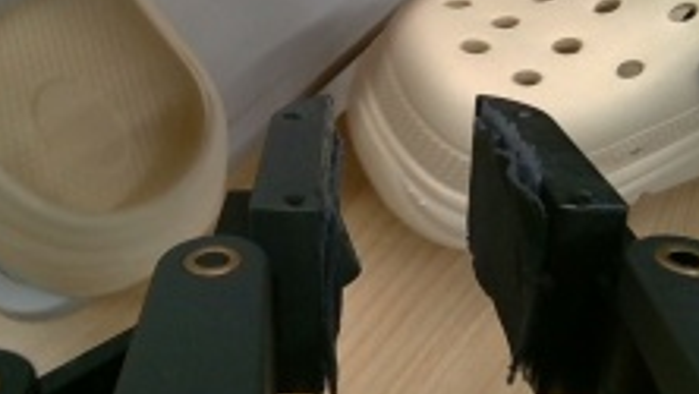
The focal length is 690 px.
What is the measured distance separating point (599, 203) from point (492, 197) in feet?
0.065

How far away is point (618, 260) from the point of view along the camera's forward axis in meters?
0.076

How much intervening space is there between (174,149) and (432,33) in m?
0.090

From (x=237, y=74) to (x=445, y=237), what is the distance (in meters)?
0.110

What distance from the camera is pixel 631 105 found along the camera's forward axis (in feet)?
0.715

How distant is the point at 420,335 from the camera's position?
262 mm

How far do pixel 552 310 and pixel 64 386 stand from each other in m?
0.053

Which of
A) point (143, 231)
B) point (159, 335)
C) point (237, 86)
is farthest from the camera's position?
point (237, 86)

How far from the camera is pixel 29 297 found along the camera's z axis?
0.734 feet

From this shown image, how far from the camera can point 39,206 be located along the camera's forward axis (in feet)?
0.610

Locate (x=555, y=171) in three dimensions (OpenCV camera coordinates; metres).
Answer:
(0.025, -0.003, 0.082)

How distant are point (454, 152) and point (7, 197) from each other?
0.426 feet

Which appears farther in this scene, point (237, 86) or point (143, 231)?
point (237, 86)

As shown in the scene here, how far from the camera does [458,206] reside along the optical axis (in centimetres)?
22.7

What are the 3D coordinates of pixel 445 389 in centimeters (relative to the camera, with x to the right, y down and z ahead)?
(3.5, 7.0, 25.6)

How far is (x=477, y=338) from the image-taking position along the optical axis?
0.877 feet

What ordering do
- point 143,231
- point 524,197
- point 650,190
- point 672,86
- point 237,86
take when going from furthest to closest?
1. point 237,86
2. point 650,190
3. point 672,86
4. point 143,231
5. point 524,197

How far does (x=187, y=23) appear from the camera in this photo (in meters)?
0.284

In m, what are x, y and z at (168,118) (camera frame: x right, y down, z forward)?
(-0.059, -0.026, 0.221)

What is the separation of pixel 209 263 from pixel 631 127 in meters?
0.184

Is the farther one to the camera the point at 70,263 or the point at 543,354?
the point at 70,263

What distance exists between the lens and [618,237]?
0.252 ft

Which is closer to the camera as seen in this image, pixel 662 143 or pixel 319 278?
pixel 319 278
